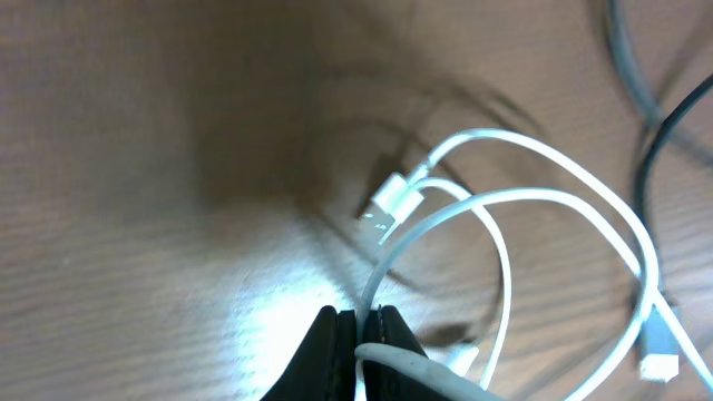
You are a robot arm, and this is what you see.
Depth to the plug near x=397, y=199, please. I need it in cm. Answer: 14.2
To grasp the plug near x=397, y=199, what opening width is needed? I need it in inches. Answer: 0.6
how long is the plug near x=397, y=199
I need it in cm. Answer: 2.4
